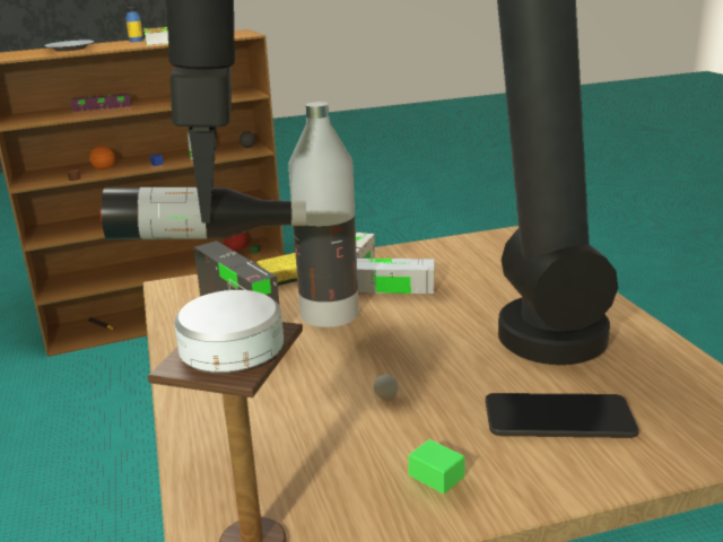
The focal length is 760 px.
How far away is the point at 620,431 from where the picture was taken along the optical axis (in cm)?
83.2

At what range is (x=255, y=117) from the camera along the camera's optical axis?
2608 millimetres

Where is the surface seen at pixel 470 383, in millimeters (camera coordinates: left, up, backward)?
(-134, -139, -944)

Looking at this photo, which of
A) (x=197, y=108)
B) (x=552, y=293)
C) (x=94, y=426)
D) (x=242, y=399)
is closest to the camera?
(x=242, y=399)

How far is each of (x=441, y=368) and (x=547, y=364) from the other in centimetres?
13.5

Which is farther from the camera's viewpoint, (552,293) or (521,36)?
(552,293)

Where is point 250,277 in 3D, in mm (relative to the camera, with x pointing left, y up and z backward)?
(152, -9, -1034)

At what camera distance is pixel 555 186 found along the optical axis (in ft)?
2.967

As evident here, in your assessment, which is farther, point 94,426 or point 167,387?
point 94,426

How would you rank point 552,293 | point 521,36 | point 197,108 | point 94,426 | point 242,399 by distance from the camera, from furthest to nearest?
point 94,426 → point 552,293 → point 521,36 → point 197,108 → point 242,399

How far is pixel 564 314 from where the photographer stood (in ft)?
3.133

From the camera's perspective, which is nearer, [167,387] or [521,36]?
[521,36]

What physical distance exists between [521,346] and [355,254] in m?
0.263

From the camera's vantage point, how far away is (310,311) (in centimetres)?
109.0

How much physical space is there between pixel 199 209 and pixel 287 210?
0.334ft

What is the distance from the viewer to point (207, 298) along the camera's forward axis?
0.624m

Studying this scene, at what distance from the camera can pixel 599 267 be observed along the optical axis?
93.6 centimetres

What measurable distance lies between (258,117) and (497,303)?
1.642 metres

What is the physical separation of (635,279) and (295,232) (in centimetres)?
205.7

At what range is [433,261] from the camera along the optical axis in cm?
119.2

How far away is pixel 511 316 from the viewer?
1.027 meters

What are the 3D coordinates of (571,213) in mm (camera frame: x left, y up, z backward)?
(-251, 68, -922)

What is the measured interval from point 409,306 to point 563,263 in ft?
0.928
